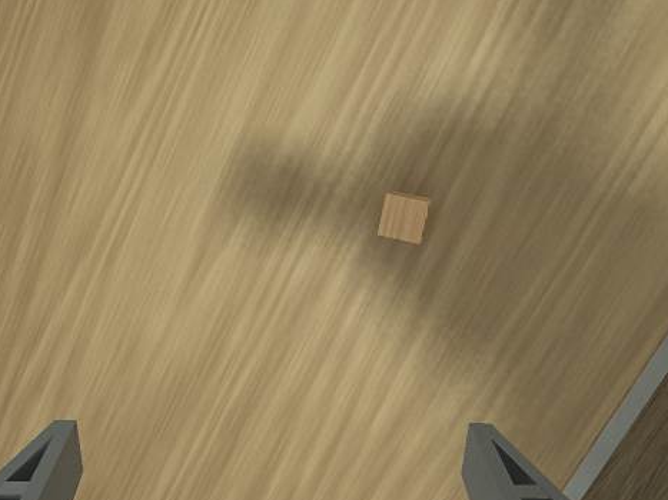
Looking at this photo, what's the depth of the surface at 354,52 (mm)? Approx. 417 millimetres.
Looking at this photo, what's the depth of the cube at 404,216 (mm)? Approx. 401 millimetres.
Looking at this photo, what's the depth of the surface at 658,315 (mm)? Approx. 410 millimetres.
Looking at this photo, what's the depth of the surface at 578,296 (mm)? Approx. 416 millimetres.
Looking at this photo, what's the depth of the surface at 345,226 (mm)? Approx. 436 millimetres.
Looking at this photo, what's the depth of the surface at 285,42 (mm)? Approx. 424 millimetres.
